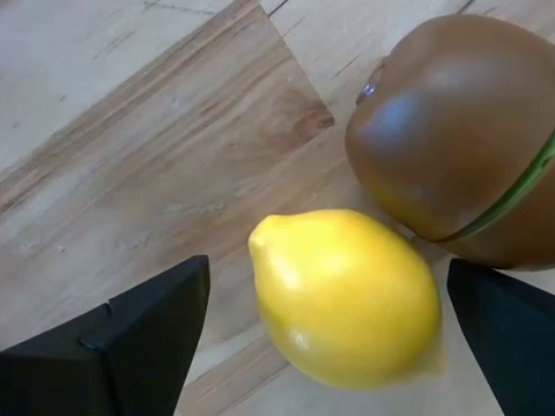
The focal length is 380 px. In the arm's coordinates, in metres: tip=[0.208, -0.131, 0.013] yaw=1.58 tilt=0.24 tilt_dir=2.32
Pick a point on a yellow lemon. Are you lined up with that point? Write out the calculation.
Yellow lemon: pixel (342, 294)
Going straight down, the gripper lands at: (327, 277)
Error right in the picture: about -0.003 m
Error up in the picture: about 0.005 m, after correcting for the viewing angle (in raw pixels, the point is below the landing spot)
Picture right, in the arm's axes = (cos(yaw), sin(yaw)) = (cos(1.58), sin(1.58)) = (-0.009, 1.000)
Picture up, in the arm's axes = (-sin(yaw), cos(yaw)) = (-1.000, -0.009)
Move = error right * picture right + error up * picture up = -0.003 * (-0.009, 1.000) + 0.005 * (-1.000, -0.009) = (-0.005, -0.003) m
New position = tip + move = (0.208, -0.131) + (-0.005, -0.003) = (0.203, -0.134) m
Distance to move = sqrt((-0.005)^2 + (-0.003)^2) = 0.006 m
Lined up (within 0.02 m)? 0.006 < 0.02, so yes
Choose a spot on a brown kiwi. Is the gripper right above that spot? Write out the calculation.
Brown kiwi: pixel (500, 138)
Going straight down, the gripper lands at: (327, 277)
Error right in the picture: about 0.025 m
Error up in the picture: about 0.039 m
Picture right, in the arm's axes = (cos(yaw), sin(yaw)) = (cos(1.58), sin(1.58)) = (-0.009, 1.000)
Picture up, in the arm's axes = (-sin(yaw), cos(yaw)) = (-1.000, -0.009)
Move = error right * picture right + error up * picture up = 0.025 * (-0.009, 1.000) + 0.039 * (-1.000, -0.009) = (-0.039, 0.025) m
New position = tip + move = (0.208, -0.131) + (-0.039, 0.025) = (0.169, -0.106) m
Distance to move = sqrt((-0.039)^2 + 0.025^2) = 0.046 m
Lined up (within 0.02 m)? 0.046 >= 0.02, so no
